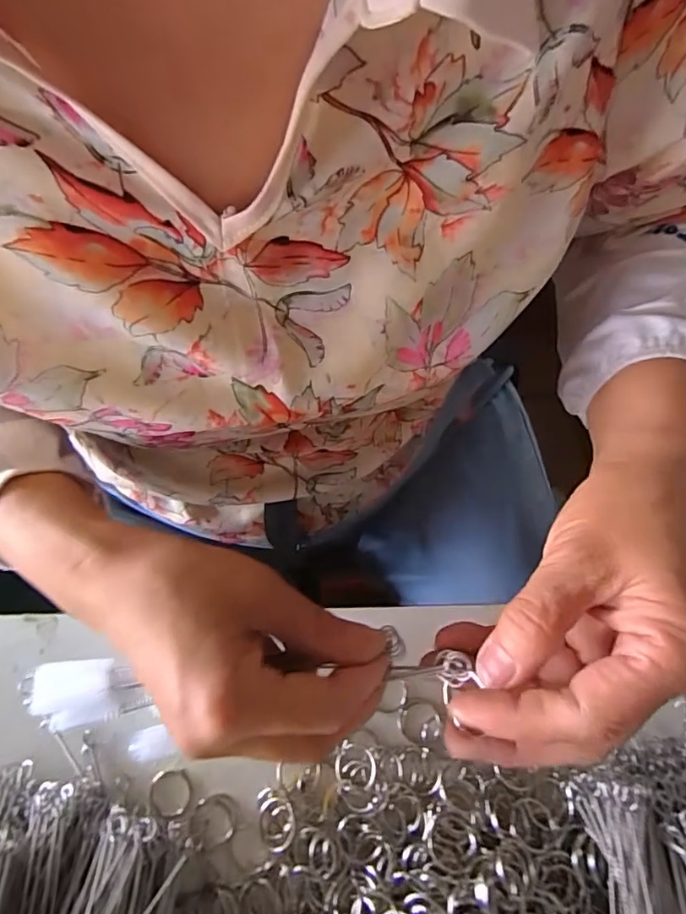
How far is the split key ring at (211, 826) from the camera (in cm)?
29.4
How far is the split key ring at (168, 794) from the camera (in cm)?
29.8
